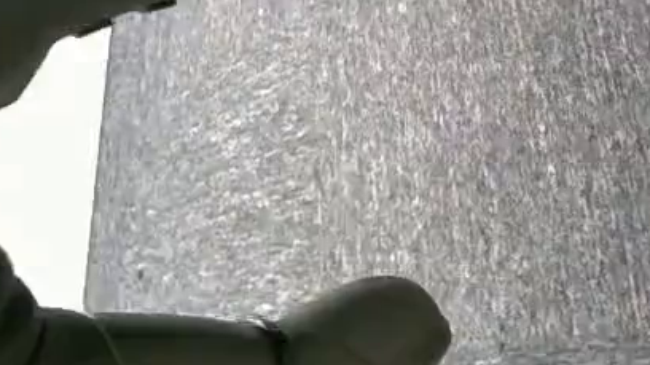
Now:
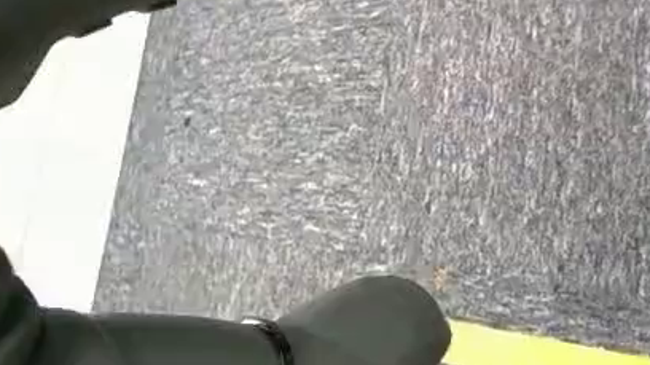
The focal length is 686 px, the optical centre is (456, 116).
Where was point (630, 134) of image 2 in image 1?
[537, 190]
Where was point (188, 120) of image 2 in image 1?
[143, 272]
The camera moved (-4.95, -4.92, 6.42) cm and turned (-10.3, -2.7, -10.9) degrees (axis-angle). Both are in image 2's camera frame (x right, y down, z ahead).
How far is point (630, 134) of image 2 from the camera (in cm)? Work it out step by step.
Match in image 1: (537, 190)
Lens distortion: small
Without the rotation = (537, 190) rotated by (10.3, 2.7, 10.9) degrees = (566, 84)
Disparity in x = 566 - 630 = -64 px
Pixels from centre = 566 - 456 = 110 px
Depth = (focal length · move right - pixels from centre · move ahead) / disparity = (686 · (-4.95) - 110 · 6.42) / (-64) = (-3395.7 - 706.2) / (-64) = -4101.9 / (-64) = 64.1 cm
